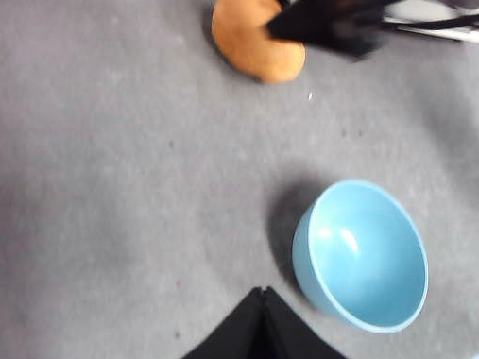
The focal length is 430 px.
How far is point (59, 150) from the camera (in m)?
0.30
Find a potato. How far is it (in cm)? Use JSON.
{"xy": [255, 39], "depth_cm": 37.1}
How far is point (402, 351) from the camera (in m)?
0.39
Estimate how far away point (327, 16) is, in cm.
28.7
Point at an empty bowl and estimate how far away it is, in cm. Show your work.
Location: (364, 257)
Opposite edges: (297, 227), (427, 281)
Apparent size = sqrt((427 - 297)^2 + (281 - 227)^2) = 141 px
Real size: about 11.6 cm
Depth = focal length * real size / apparent size = 430 * 11.6 / 141 = 35.4 cm
